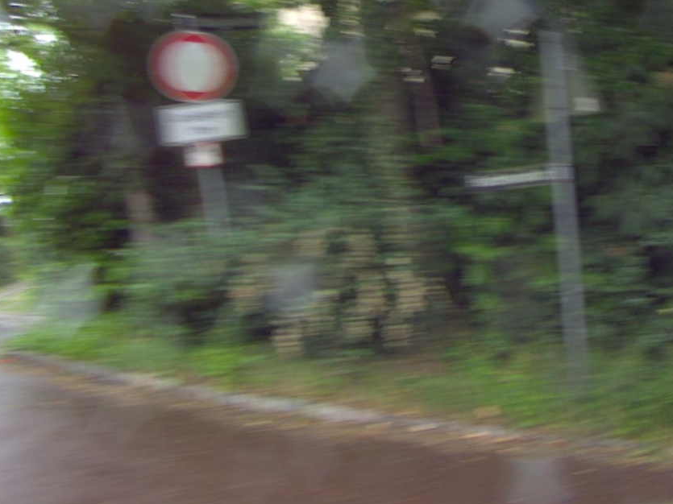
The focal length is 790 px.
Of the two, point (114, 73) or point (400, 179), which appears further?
point (114, 73)

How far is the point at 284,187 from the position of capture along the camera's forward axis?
804cm

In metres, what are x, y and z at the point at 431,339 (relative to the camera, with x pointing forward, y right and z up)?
(6.75, 0.82, -0.72)

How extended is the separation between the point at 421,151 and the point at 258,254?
2.04 metres

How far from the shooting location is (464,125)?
23.1 feet

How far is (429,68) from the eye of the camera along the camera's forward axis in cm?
739

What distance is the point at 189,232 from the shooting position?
29.8ft

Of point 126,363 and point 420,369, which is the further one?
point 126,363

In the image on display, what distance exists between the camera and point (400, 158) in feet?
21.9

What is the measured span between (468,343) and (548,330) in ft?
2.51

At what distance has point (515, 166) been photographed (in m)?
6.52

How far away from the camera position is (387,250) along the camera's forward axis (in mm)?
6457

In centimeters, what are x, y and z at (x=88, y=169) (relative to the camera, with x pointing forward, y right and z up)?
(930, -285, 92)

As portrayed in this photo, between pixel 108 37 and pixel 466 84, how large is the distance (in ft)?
10.3

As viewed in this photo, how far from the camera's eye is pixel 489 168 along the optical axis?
21.9 feet

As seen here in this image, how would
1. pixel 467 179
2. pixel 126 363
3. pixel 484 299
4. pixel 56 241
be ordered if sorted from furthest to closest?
pixel 56 241 → pixel 126 363 → pixel 484 299 → pixel 467 179

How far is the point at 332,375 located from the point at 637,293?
2.89m

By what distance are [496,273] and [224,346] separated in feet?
8.21

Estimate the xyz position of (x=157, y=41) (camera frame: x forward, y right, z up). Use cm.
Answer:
(678, -150, 171)

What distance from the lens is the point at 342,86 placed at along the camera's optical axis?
6841mm

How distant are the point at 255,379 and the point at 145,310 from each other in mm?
1323

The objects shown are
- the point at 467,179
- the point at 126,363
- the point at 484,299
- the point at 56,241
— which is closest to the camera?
the point at 467,179

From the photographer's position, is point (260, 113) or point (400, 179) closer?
point (400, 179)
